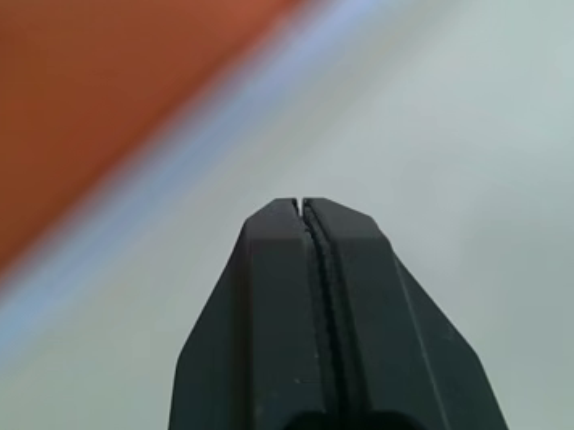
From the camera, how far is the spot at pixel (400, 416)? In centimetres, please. 6.0
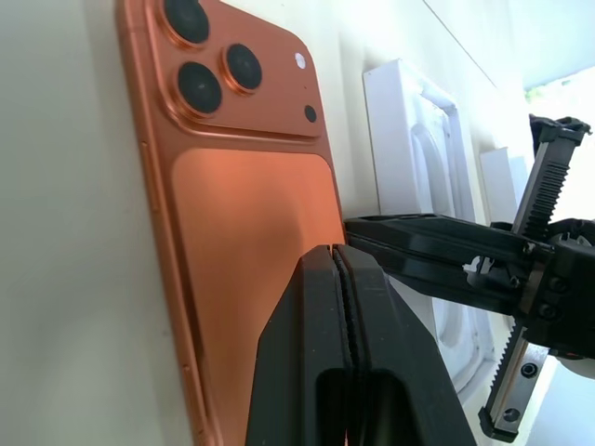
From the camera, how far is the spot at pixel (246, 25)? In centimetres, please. 11.8
